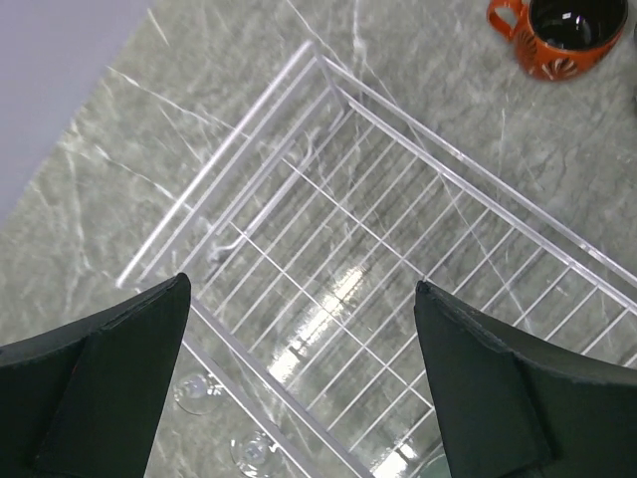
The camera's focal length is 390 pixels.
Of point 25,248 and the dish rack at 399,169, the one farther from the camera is point 25,248.
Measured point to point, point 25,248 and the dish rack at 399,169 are 0.509 metres apart.
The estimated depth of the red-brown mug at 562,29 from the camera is 0.364 metres.
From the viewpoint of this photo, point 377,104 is 0.416 metres away.
